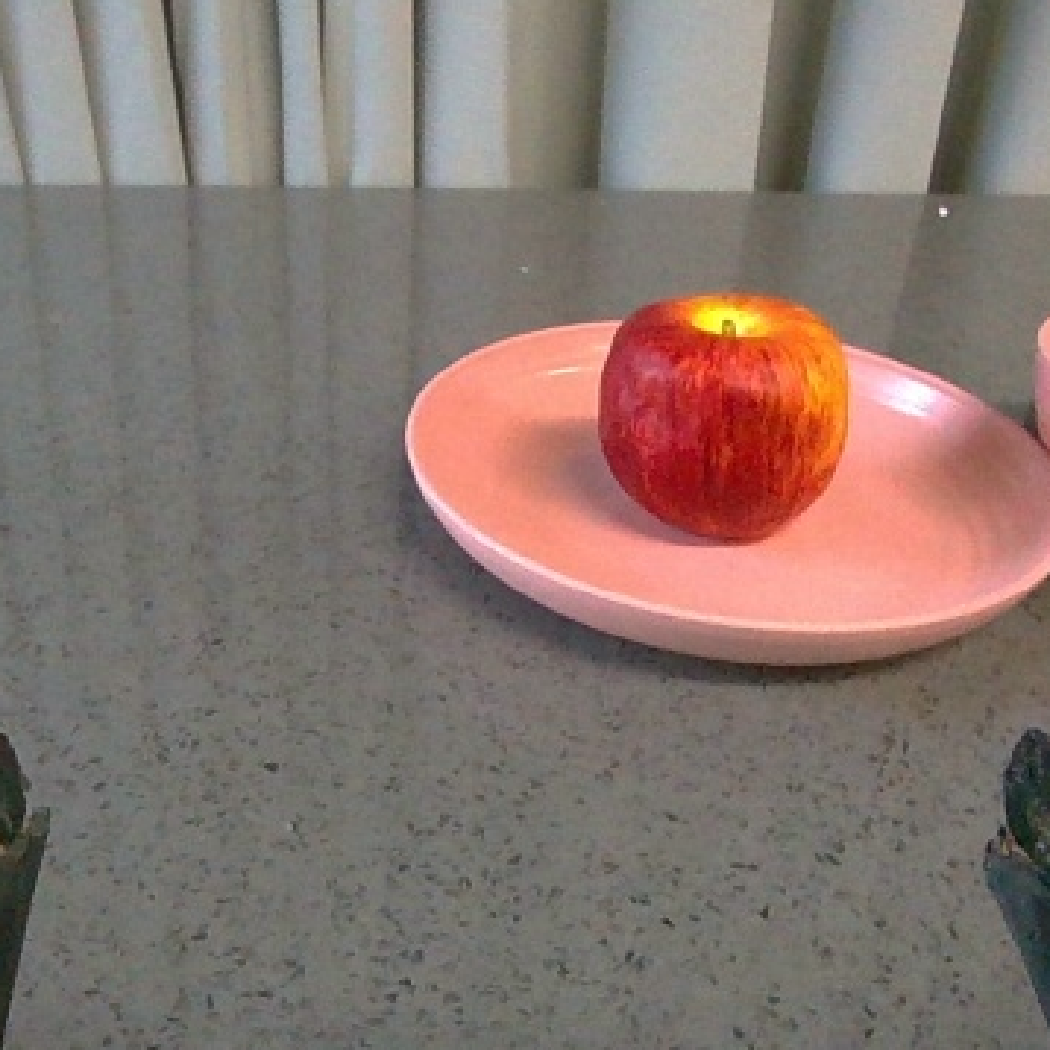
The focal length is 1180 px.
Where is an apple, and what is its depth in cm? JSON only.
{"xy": [720, 385], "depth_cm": 31.2}
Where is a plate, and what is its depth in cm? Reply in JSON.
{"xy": [940, 523], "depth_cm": 35.8}
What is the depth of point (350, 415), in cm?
43.8
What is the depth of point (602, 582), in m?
0.331
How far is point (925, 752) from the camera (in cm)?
27.8
